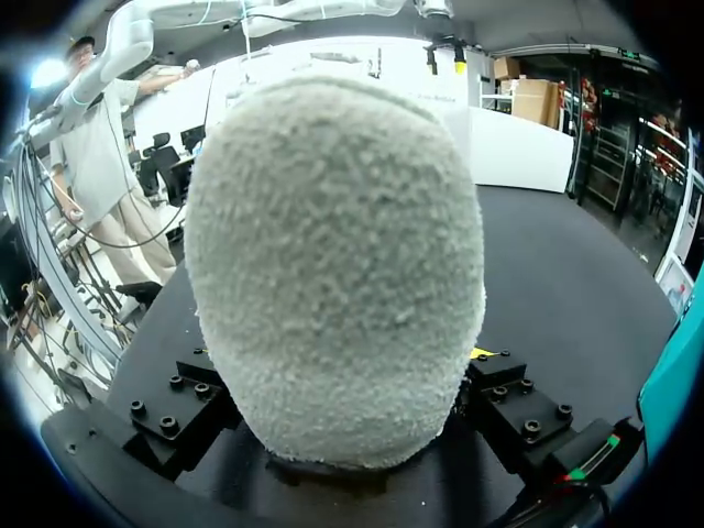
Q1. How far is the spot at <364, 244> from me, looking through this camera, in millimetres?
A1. 38 millimetres, roughly.

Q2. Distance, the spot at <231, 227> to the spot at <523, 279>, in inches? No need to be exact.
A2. I get 8 inches.

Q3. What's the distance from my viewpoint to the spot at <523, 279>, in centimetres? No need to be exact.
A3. Depth: 17 centimetres.

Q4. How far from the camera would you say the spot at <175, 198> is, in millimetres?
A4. I'd estimate 1631 millimetres.

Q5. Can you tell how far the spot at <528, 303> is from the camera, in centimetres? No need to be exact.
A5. It's about 14 centimetres away.

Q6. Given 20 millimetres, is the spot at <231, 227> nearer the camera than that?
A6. nope

